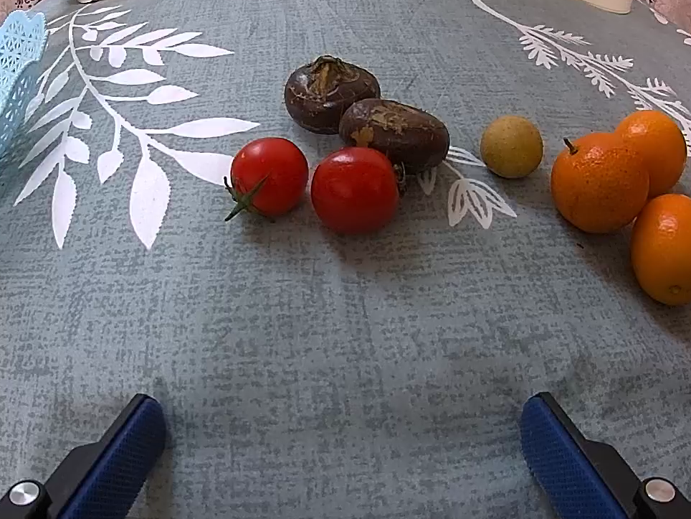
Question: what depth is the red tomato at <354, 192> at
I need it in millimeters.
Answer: 136 mm

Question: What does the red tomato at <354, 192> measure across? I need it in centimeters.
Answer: 3 cm

